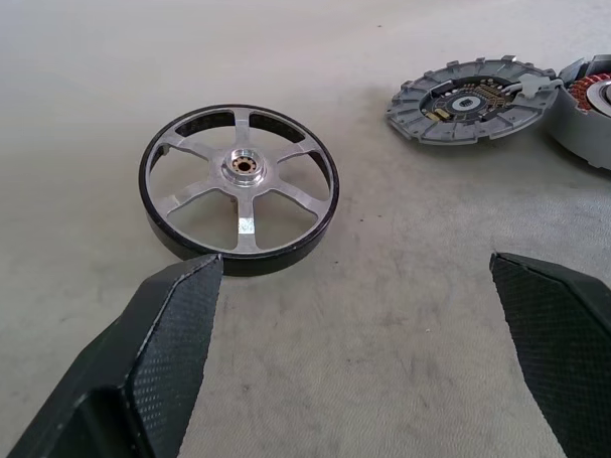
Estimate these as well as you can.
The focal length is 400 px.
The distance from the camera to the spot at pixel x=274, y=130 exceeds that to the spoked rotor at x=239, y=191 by 3.2 centimeters.
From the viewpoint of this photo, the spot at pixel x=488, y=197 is 18.3 centimeters away.
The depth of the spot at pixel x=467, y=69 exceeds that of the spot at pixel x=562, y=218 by 6.0 centimeters.
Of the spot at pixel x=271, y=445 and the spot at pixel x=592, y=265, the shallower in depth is the spot at pixel x=271, y=445.
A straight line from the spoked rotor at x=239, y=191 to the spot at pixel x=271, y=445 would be 8.6 centimeters long.
